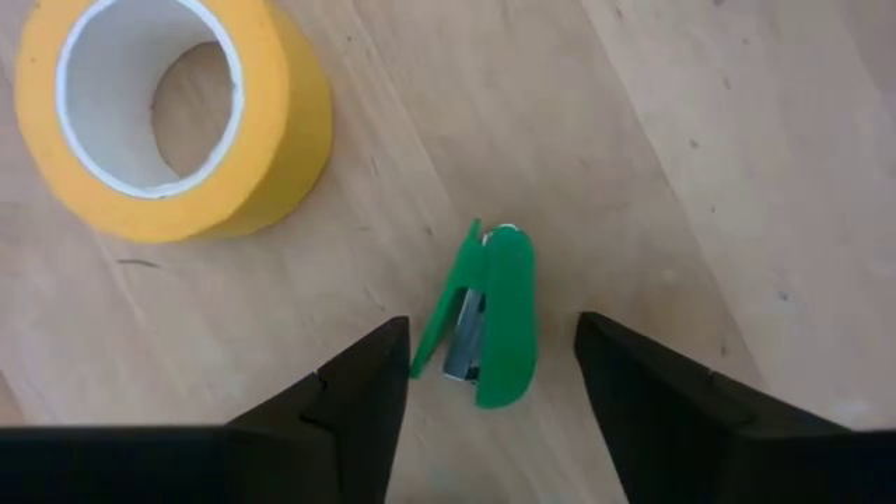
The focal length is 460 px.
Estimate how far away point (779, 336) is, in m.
0.10
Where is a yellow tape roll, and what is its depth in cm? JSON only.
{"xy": [168, 114], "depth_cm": 10.6}
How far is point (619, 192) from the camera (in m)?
0.10
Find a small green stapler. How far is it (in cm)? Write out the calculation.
Pixel: (487, 321)
Opposite edges: (466, 380), (528, 237)
Size in the image = √((528 − 466)² + (380 − 237)²) = 156 px
True size ≈ 3.3 cm
Depth = focal length × true size ÷ size in the image = 460 × 3.3 ÷ 156 = 9.7 cm
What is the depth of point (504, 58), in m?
0.10
